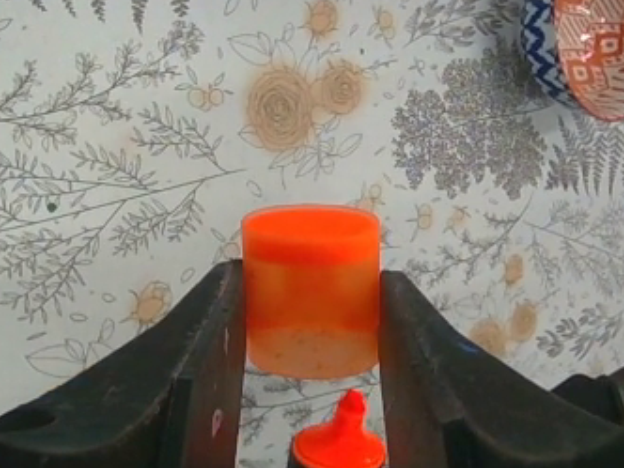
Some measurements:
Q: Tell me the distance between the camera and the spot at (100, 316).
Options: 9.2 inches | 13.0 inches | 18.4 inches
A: 13.0 inches
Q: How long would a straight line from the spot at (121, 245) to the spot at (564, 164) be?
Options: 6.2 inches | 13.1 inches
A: 13.1 inches
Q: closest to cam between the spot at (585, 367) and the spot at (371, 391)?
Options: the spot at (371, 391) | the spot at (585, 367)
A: the spot at (371, 391)
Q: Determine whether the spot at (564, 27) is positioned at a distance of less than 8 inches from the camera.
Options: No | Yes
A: No
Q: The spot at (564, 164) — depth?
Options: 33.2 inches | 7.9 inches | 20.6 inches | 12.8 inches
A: 20.6 inches
